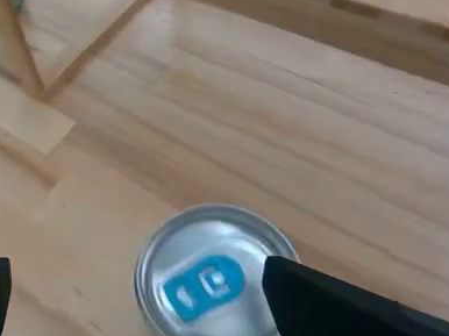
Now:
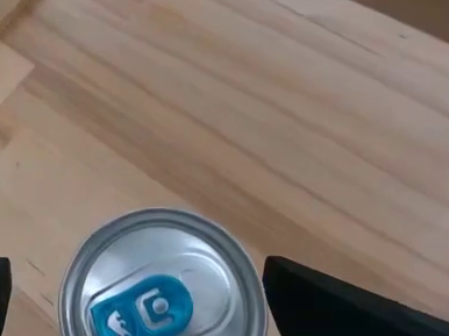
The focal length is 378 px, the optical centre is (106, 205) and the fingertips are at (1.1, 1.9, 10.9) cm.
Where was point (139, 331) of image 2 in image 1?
[202, 298]
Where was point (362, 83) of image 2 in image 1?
[365, 131]
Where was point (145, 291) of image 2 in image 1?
[205, 267]
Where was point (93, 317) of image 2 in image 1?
[164, 290]
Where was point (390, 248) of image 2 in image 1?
[415, 273]
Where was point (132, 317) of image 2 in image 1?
[195, 288]
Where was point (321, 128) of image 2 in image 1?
[335, 169]
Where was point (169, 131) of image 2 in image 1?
[196, 174]
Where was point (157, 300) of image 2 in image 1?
[214, 274]
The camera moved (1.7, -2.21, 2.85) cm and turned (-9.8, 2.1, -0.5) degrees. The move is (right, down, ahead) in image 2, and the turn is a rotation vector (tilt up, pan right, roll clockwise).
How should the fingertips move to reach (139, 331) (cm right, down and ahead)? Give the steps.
Same point in image 1: (202, 298)
Lens distortion: small
With the camera's turn undone = (202, 298) rotated by (9.8, -2.1, 0.5) degrees = (185, 232)
Shift in y = 232 - 331 = -99 px
Pixels from centre = 232 - 205 = 27 px
Depth = (focal length * move down - pixels from centre * move ahead) / shift = (378 * (-2.21) - 27 * 2.85) / (-99) = (-835.38 - 76.95) / (-99) = -912.33 / (-99) = 9.2 cm
Right of the camera = (x - centre x) * depth / focal length = (139 - 106) * 9.2 / 378 = 0.8 cm
Down from the camera = (y - centre y) * depth / focal length = (331 - 205) * 9.2 / 378 = 3.1 cm
From the fingertips = (right, down, depth) - fingertips = (0.8, 3.1, 9.2) - (1.1, 1.9, 10.9) = (-0.3, 1.2, -1.7) cm
Would closing now pinch that exact spot? yes
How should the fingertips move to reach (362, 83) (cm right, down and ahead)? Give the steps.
Same point in image 1: (365, 131)
Lens distortion: small
With the camera's turn undone = (365, 131) rotated by (9.8, -2.1, 0.5) degrees = (358, 66)
Shift in y = 66 - 83 = -17 px
Pixels from centre = 66 - 205 = -139 px
Depth = (focal length * move down - pixels from centre * move ahead) / shift = (378 * (-2.21) - (-139) * 2.85) / (-17) = (-835.38 - (-396.15)) / (-17) = -439.23 / (-17) = 25.8 cm
Right of the camera: about 17.7 cm
Down from the camera: about -8.5 cm
From the fingertips = (right, down, depth) - fingertips = (17.7, -8.5, 25.8) - (1.1, 1.9, 10.9) = (16.6, -10.4, 14.9) cm
Would closing now pinch that exact spot? no
